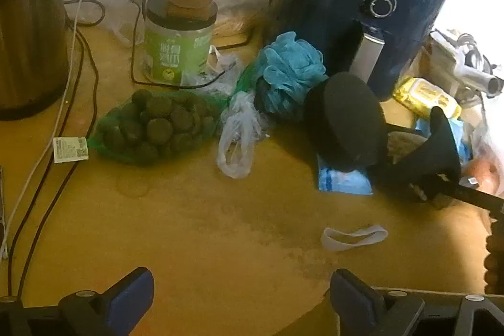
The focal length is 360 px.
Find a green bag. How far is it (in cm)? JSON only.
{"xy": [159, 125], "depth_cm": 38.0}
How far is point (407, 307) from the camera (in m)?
0.08
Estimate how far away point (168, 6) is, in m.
0.39
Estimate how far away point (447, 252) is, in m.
0.43
